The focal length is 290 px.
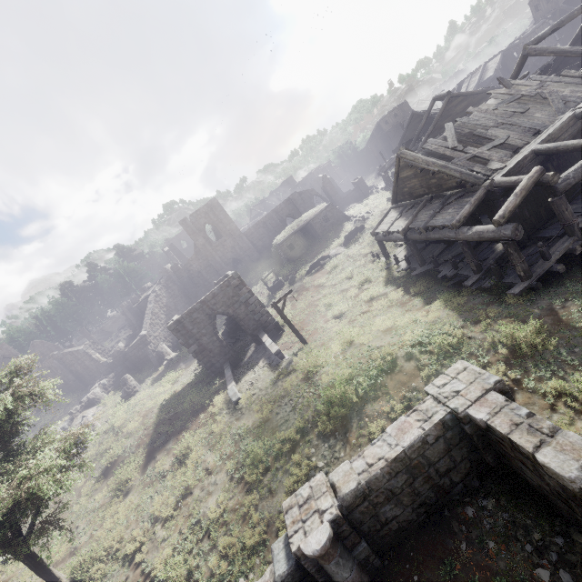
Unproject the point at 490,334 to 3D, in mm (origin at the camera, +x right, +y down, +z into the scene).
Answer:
(6838, 1480, 9969)

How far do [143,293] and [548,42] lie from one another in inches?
2390

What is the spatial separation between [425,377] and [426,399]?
3162 mm

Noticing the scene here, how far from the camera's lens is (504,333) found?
9.93 m

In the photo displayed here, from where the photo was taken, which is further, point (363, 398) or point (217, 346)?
point (217, 346)

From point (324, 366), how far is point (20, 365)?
1213 cm

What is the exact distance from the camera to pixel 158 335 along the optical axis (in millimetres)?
32625

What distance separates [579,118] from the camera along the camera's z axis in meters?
12.5

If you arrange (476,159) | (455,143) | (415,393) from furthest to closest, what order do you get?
1. (455,143)
2. (476,159)
3. (415,393)

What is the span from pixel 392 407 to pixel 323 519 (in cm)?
489

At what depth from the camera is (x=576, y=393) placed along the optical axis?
24.4ft

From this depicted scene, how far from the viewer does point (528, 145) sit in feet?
43.1

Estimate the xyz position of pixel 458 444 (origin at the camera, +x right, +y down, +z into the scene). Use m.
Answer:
(4.00, 3.65, 6.93)

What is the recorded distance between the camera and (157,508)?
12.5m

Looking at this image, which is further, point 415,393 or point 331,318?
point 331,318

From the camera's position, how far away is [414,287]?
1680 cm

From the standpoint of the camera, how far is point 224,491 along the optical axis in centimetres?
1138

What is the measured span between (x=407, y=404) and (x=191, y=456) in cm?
1024

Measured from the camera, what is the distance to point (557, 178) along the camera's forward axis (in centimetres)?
1061

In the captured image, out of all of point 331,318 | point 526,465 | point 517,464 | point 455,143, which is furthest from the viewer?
point 331,318

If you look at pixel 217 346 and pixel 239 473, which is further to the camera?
pixel 217 346

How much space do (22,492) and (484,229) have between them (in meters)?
17.1

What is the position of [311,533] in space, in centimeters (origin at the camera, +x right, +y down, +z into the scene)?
(44, 523, 628)
